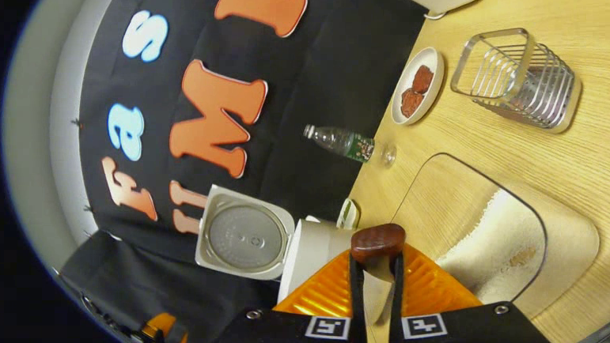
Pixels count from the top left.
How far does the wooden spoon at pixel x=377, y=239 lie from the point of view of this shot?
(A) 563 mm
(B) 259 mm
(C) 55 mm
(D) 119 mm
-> (D) 119 mm
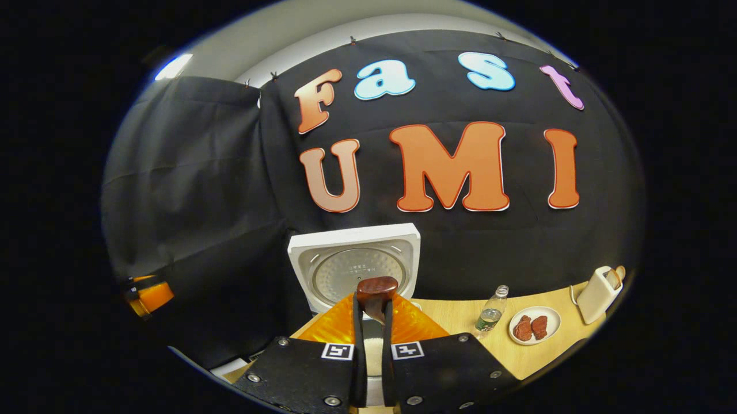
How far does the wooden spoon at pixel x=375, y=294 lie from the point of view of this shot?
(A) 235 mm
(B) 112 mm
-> (B) 112 mm
